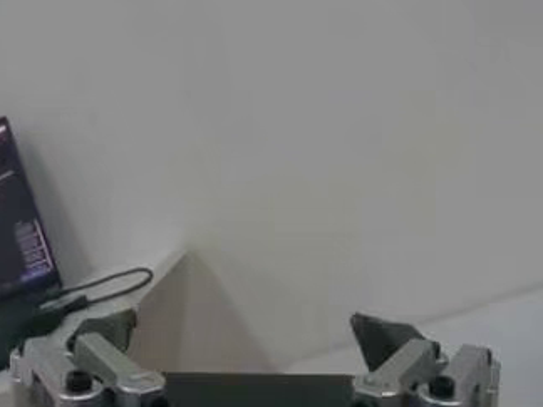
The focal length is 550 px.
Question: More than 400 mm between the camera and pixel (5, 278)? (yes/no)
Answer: Yes.

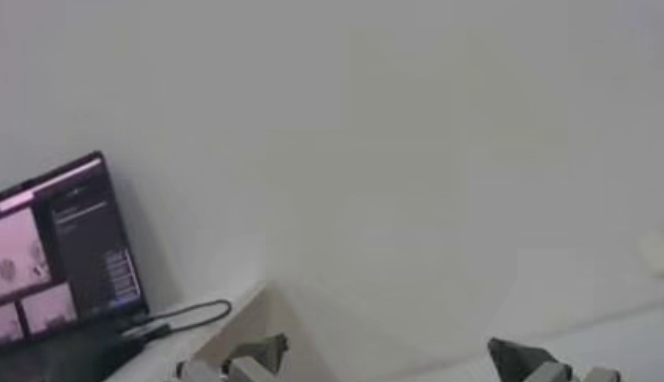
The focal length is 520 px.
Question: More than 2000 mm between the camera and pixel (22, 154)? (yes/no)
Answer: No.

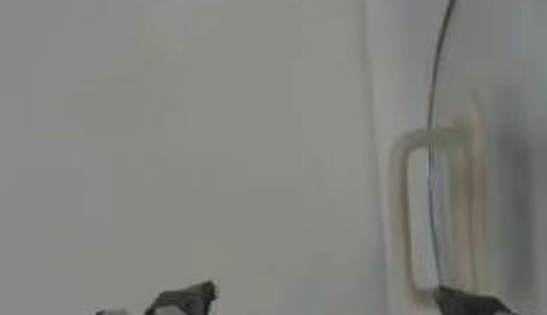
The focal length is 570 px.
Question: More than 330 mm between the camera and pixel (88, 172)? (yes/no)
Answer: Yes.

